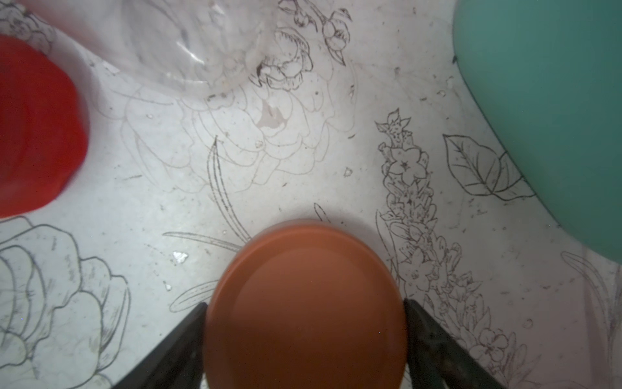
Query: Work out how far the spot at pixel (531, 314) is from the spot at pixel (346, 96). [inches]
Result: roughly 6.2 in
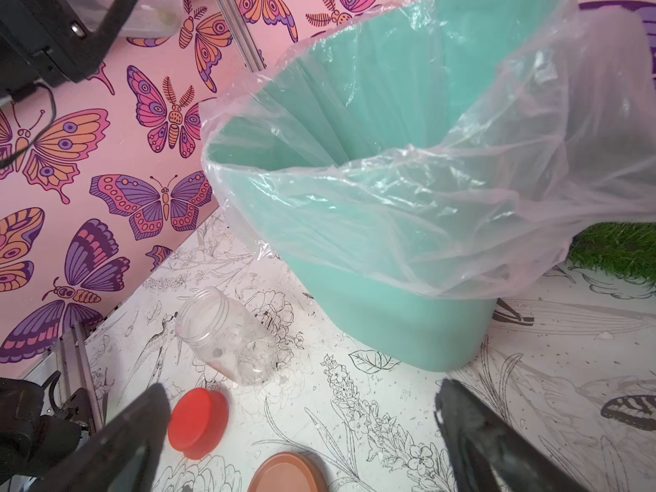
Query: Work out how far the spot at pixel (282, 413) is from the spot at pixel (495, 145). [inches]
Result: roughly 13.2 in
